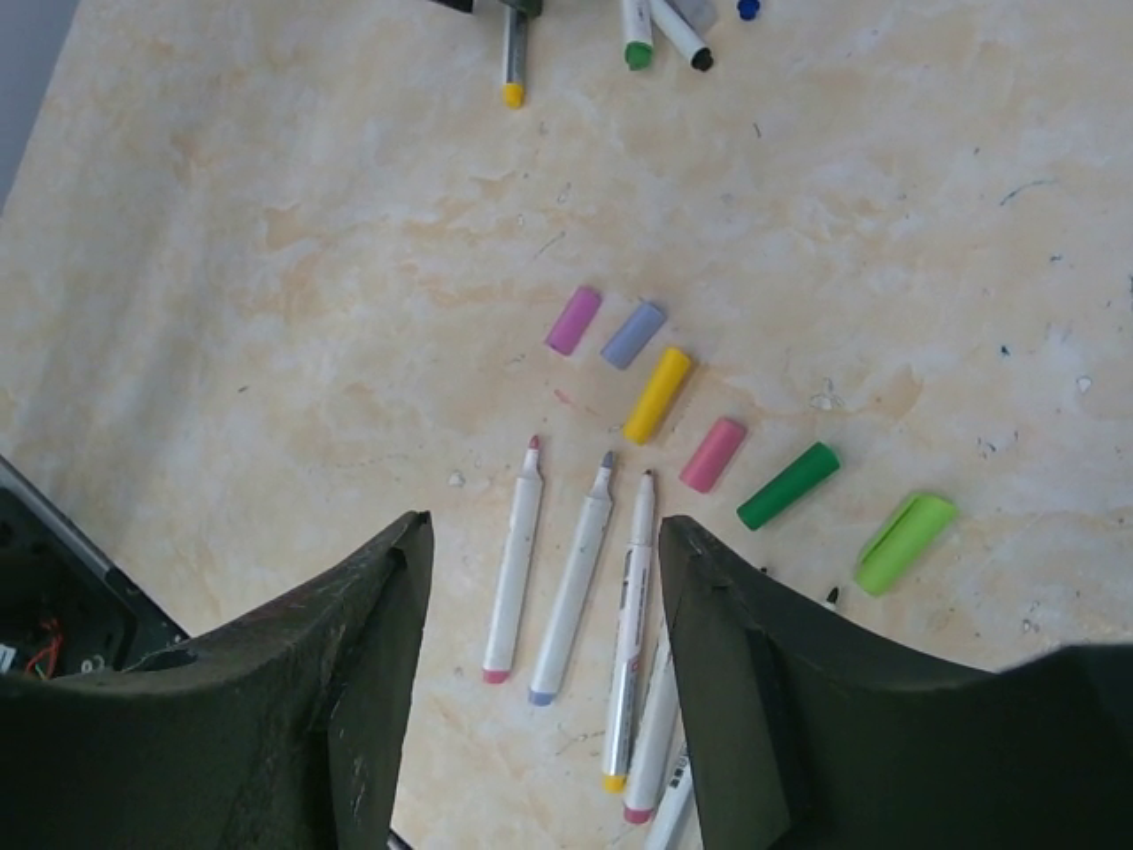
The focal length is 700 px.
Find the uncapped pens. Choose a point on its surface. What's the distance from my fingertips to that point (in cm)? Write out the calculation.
Where the fingertips would meet: pixel (548, 525), depth: about 14.9 cm
Uncapped pens: pixel (576, 576), depth: about 29.3 cm
Ahead = object depth - fingertip depth = 29.3 - 14.9 = 14.4 cm
Right of the fingertips: about 0.8 cm
Down from the fingertips: about 4.1 cm
Total distance = sqrt(ahead^2 + right^2 + down^2) = sqrt(14.4^2 + 0.8^2 + 4.1^2) = 15.0 cm
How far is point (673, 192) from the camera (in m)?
0.305
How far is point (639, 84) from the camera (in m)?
0.318
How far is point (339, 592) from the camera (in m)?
0.098
